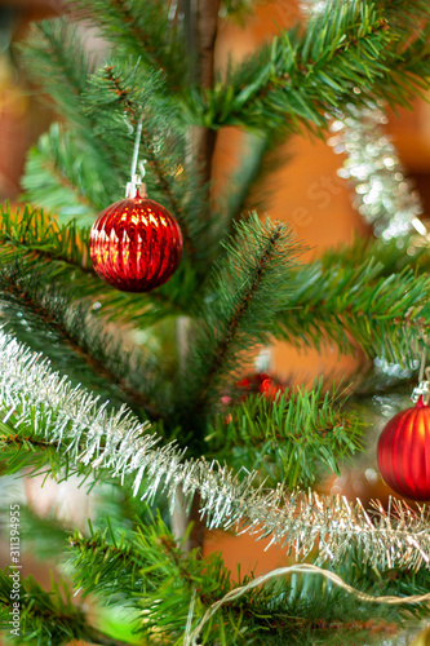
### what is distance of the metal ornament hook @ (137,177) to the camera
The metal ornament hook @ (137,177) is at a depth of 0.608 m.

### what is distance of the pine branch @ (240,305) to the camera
The pine branch @ (240,305) is at a depth of 0.570 m.

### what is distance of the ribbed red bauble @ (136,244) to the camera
The ribbed red bauble @ (136,244) is at a depth of 0.581 m.

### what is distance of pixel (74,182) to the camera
Pixel (74,182) is at a depth of 0.742 m.

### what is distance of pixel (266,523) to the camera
Pixel (266,523) is at a depth of 0.533 m.

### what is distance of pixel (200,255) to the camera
Pixel (200,255) is at a depth of 0.684 m.

